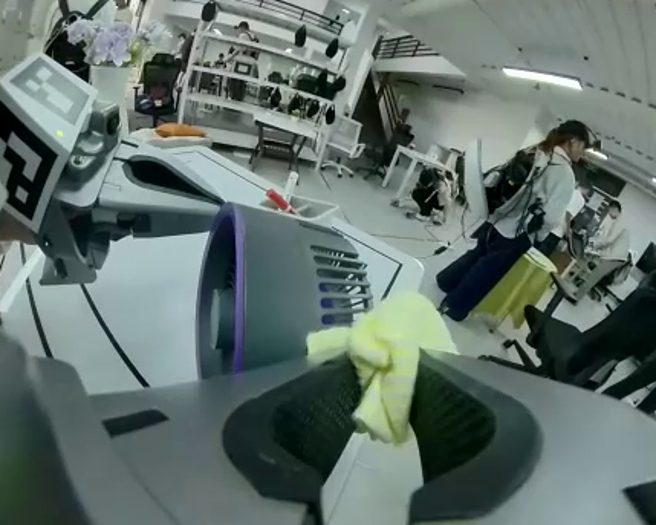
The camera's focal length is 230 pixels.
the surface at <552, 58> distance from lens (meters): 1.366
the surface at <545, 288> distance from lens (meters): 1.122
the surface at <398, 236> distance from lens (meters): 2.432
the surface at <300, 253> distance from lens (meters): 0.126
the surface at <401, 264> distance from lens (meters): 0.481
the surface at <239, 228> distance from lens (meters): 0.112
